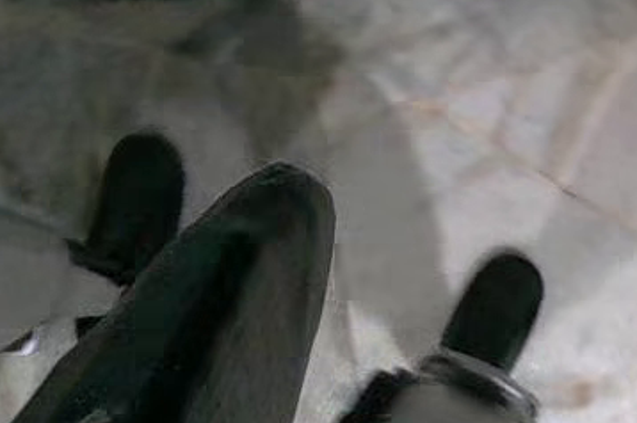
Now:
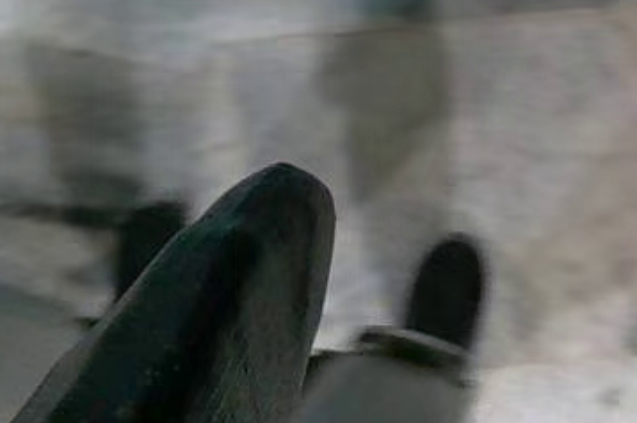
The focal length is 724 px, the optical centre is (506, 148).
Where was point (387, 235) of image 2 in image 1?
out of view
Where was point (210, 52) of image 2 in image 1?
out of view
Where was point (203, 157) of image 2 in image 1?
out of view
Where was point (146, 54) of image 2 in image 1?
out of view
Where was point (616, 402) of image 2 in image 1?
out of view
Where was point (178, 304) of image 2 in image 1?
on the gripper
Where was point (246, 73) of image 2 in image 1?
out of view
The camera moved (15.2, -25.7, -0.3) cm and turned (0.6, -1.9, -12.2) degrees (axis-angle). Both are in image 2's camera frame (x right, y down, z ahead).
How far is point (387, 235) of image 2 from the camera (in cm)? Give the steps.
In image 1: out of view, so can't triangulate
Depth: about 65.3 cm
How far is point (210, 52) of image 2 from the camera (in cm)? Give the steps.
In image 1: out of view, so can't triangulate
Depth: about 66.3 cm
